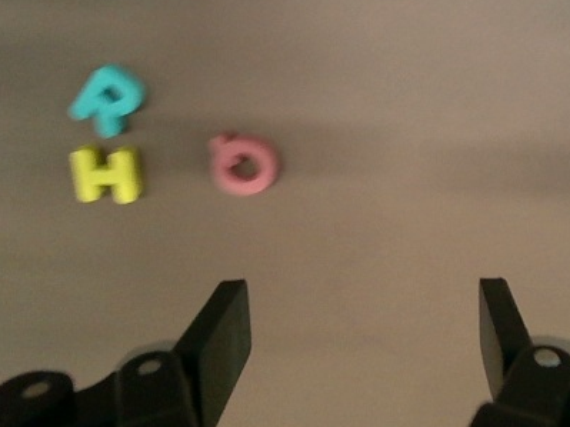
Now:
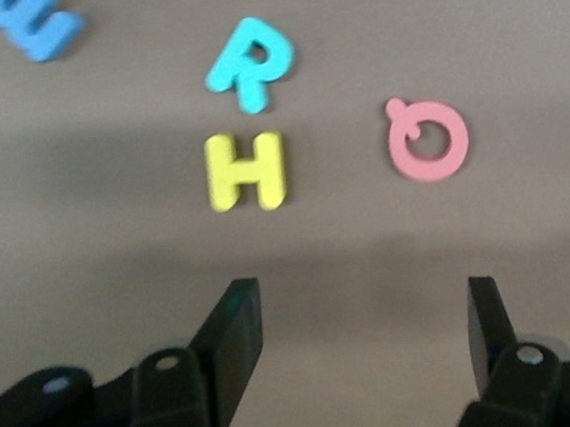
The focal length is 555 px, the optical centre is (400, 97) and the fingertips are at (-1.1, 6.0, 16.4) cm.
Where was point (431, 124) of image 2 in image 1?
[247, 155]
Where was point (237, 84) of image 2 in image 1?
[94, 117]
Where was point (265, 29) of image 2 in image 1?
[116, 77]
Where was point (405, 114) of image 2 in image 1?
[227, 148]
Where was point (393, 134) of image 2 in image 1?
[218, 161]
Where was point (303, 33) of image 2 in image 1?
[152, 77]
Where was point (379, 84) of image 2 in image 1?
[211, 120]
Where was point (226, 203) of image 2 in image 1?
[88, 198]
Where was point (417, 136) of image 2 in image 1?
[237, 163]
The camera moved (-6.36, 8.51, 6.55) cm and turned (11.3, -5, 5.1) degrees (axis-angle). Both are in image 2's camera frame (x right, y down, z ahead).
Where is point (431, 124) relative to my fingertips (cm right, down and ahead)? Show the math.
In image 1: (247, 155)
Lens distortion: small
With the camera's turn undone = (247, 155) rotated by (-11.3, 5, -5.1) degrees = (303, 279)
Disparity in y = 279 - 124 = 155 px
Pixels from centre = 279 - 97 = 182 px
Depth = (focal length * move down - pixels from centre * move ahead) / disparity = (555 * 8.51 - 182 * 6.55) / 155 = (4723.05 - 1192.1) / 155 = 3530.95 / 155 = 22.8 cm
Right of the camera = (x - centre x) * depth / focal length = (431 - 400) * 22.8 / 555 = 1.3 cm
Down from the camera = (y - centre y) * depth / focal length = (124 - 97) * 22.8 / 555 = 1.1 cm
From the fingertips = (right, down, depth) - fingertips = (1.3, 1.1, 22.8) - (-1.1, 6.0, 16.4) = (2.4, -4.9, 6.4) cm
Would the fingertips close on that exact spot? no
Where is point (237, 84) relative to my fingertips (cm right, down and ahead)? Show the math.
In image 1: (94, 117)
Lens distortion: small
With the camera's turn undone = (94, 117) rotated by (-11.3, 5, -5.1) degrees = (154, 251)
Disparity in y = 251 - 84 = 167 px
Pixels from centre = 251 - 97 = 154 px
Depth = (focal length * move down - pixels from centre * move ahead) / disparity = (555 * 8.51 - 154 * 6.55) / 167 = (4723.05 - 1008.7) / 167 = 3714.35 / 167 = 22.2 cm
Right of the camera = (x - centre x) * depth / focal length = (237 - 400) * 22.2 / 555 = -6.5 cm
Down from the camera = (y - centre y) * depth / focal length = (84 - 97) * 22.2 / 555 = -0.5 cm
From the fingertips = (right, down, depth) - fingertips = (-6.5, -0.5, 22.2) - (-1.1, 6.0, 16.4) = (-5.4, -6.5, 5.8) cm
Would the fingertips close on that exact spot? no
